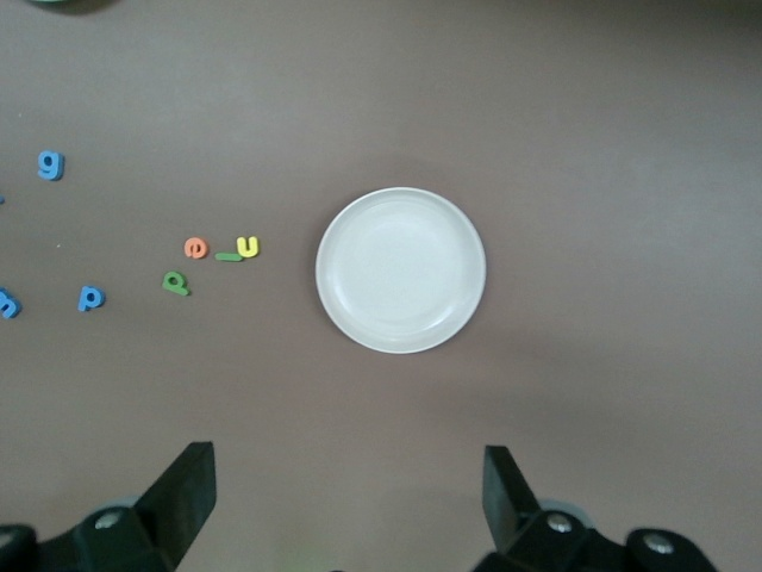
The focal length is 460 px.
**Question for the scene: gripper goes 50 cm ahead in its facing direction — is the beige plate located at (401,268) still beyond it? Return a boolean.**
false

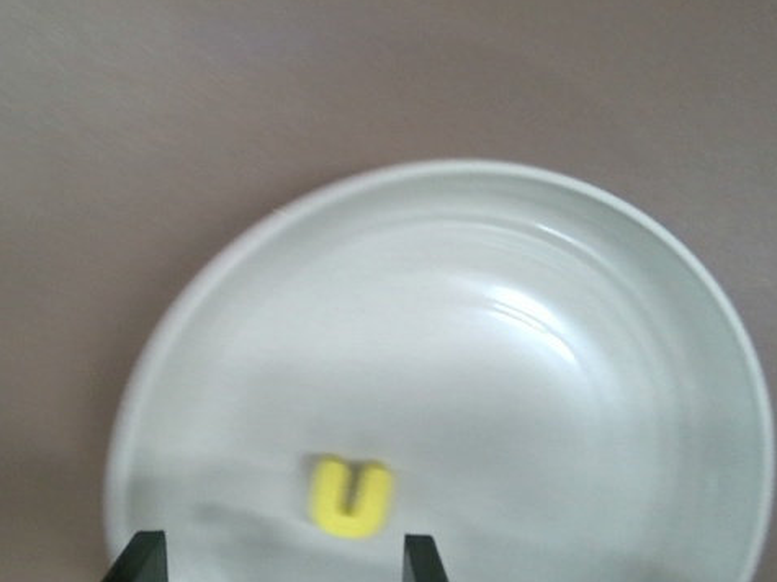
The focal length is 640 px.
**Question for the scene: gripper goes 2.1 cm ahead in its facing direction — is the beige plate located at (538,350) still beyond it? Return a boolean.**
true

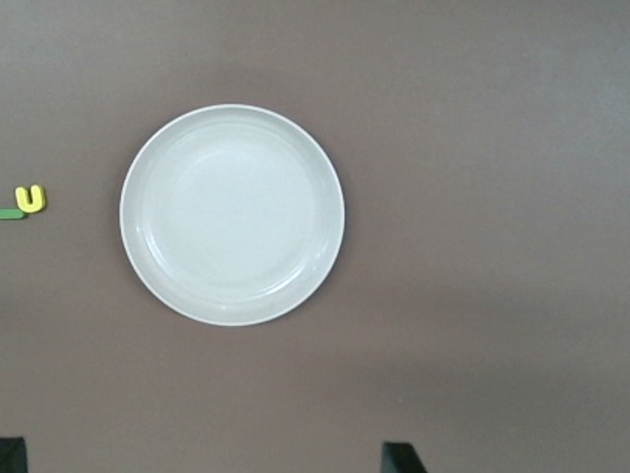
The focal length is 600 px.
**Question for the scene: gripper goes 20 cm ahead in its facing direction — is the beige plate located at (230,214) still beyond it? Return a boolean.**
true

